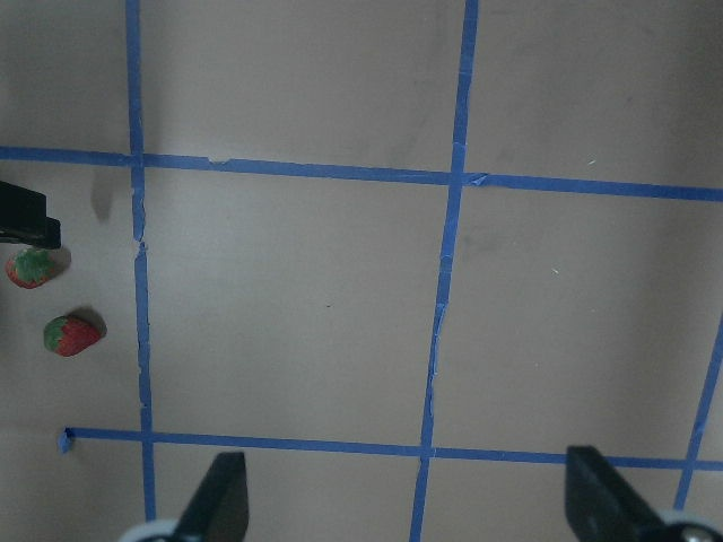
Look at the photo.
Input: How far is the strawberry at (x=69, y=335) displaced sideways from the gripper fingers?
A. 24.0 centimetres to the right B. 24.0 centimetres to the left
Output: B.
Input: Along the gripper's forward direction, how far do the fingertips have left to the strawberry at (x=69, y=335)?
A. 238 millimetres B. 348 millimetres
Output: A.
